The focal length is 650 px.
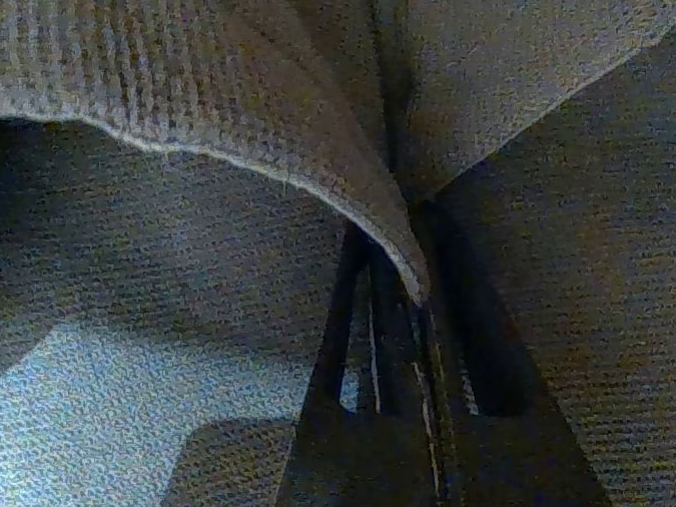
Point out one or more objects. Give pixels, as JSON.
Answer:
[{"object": "slippers", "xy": [187, 55]}]

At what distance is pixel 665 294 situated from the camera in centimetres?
12.5

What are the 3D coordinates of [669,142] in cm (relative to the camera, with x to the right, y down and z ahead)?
(6.8, -2.3, 12.9)

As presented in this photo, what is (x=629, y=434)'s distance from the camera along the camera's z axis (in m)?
0.121

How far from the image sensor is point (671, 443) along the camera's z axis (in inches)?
4.76

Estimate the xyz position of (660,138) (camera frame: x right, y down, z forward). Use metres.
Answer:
(0.066, -0.023, 0.129)

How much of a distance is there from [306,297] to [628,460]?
0.068m

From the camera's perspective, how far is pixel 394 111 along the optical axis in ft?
0.408

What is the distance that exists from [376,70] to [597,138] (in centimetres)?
4.7

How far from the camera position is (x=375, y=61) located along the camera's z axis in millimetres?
124

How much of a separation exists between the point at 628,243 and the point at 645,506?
0.162 feet

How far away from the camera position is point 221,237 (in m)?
0.119

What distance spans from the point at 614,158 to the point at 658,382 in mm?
45

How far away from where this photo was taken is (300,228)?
0.395 feet

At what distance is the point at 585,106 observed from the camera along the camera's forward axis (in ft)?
0.423
